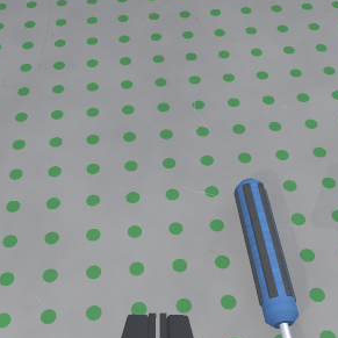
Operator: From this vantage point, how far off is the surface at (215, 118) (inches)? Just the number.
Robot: 13.2
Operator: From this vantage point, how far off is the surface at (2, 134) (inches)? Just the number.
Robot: 13.0
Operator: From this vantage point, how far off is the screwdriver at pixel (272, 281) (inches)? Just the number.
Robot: 10.1
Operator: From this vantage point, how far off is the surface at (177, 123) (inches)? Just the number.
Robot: 13.1
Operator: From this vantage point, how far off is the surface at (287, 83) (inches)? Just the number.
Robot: 13.9
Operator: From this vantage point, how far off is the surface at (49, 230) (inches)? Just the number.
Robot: 11.5
